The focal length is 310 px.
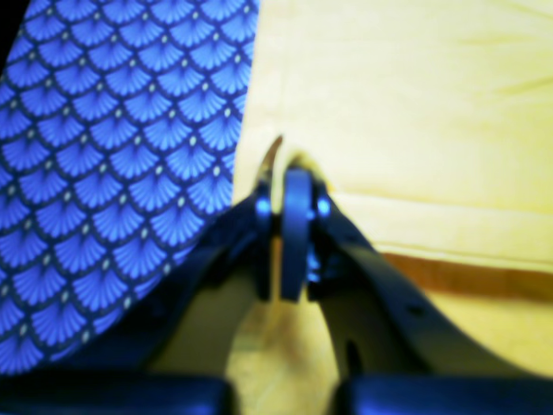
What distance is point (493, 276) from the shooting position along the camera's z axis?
0.492ft

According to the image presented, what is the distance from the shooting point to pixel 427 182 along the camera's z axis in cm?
16.9

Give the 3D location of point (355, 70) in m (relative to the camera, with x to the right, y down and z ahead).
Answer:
(0.050, -0.087, 0.198)

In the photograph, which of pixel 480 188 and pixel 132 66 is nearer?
pixel 480 188

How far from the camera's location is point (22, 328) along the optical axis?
0.180 m

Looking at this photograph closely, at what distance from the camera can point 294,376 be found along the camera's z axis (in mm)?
151

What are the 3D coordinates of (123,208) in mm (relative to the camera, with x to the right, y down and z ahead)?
(-93, 1, 193)

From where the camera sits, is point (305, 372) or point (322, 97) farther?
point (322, 97)

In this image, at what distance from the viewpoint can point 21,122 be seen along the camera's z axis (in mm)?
222

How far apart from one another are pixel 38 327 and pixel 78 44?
0.653 feet

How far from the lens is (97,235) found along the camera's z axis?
0.191 m

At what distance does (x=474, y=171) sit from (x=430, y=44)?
0.291 feet

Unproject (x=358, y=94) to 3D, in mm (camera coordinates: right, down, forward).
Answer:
(51, -70, 193)

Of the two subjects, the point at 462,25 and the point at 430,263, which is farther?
the point at 462,25

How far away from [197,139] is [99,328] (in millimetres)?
122

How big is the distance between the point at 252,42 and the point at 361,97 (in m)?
0.085

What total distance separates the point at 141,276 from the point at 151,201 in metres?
0.045

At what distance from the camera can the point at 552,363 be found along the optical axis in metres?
0.139

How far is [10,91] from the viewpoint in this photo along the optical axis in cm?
23.1

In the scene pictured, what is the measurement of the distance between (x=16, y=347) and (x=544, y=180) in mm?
302

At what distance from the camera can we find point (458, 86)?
18.4 centimetres
